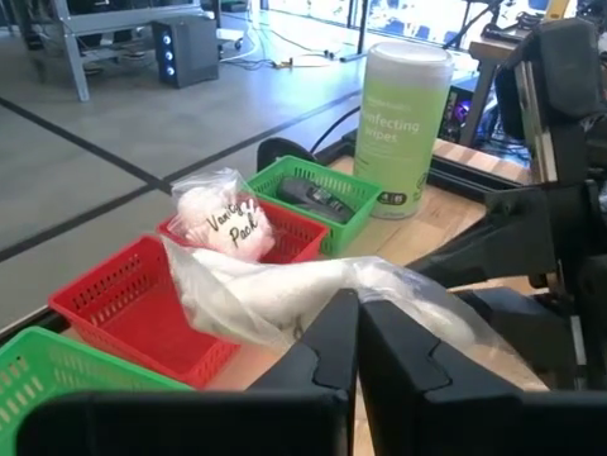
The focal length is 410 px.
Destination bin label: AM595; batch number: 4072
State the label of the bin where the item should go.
AM595
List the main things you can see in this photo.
Red and green plastic baskets, a clear bag with handwriting on it, another clear bag with white contents, a green container of disinfecting wipes, a dark object in a basket, black robot parts and a black computer tower on the floor.
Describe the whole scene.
A wooden work surface holds several red and green plastic baskets, some with items inside, and a tall green container with a pale lid. Black gripper fingers are in the foreground by a clear plastic bag with white contents, and another black mechanical arm is on the right. Behind the table is a grey floor with dark lines, along with a computer tower, cables and other equipment.
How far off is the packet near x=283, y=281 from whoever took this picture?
0.129 m.
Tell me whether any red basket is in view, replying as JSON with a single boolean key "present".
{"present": true}
